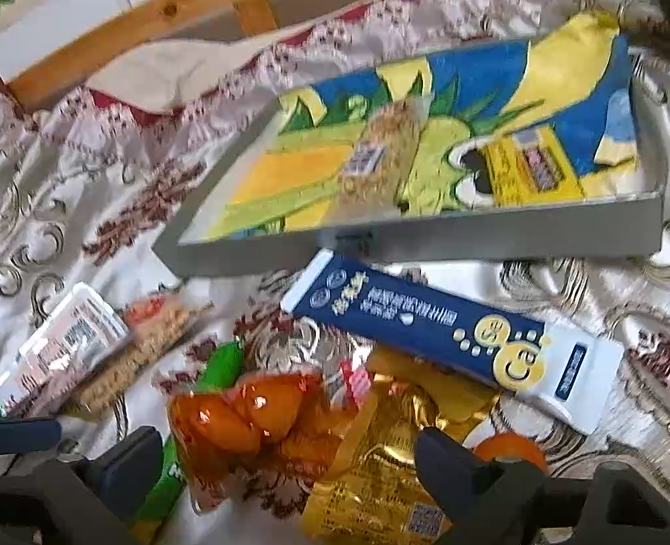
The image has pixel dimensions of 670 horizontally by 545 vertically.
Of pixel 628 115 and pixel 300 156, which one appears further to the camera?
pixel 300 156

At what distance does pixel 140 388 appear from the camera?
0.899 ft

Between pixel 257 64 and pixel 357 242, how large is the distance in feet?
1.204

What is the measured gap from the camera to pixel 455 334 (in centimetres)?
22.2

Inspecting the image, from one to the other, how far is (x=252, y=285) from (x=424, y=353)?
0.503 feet

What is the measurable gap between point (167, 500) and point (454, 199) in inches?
9.62

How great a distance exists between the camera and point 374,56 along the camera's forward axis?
0.509m

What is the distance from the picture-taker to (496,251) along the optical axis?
0.822 feet

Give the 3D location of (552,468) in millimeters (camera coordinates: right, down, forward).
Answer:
(91, 77, 176)

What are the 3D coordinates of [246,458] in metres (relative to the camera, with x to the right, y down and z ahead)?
(-0.042, 0.089, 0.223)

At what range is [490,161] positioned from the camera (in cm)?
30.8

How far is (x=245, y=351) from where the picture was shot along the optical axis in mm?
278

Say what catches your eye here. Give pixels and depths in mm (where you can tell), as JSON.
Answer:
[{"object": "grey tray", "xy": [513, 242], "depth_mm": 243}, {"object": "blue stick pack", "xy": [447, 331], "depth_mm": 225}, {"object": "orange packet", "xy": [257, 430], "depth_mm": 214}, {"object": "gold packet", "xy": [381, 496], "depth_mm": 179}, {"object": "granola bar", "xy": [378, 160], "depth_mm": 317}, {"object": "clear white bag", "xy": [73, 344]}]

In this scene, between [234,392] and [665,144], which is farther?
[665,144]

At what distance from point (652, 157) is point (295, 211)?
26.0 cm

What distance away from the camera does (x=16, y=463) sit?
235 mm

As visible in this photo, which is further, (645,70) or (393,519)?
(645,70)

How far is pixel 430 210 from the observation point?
0.308m
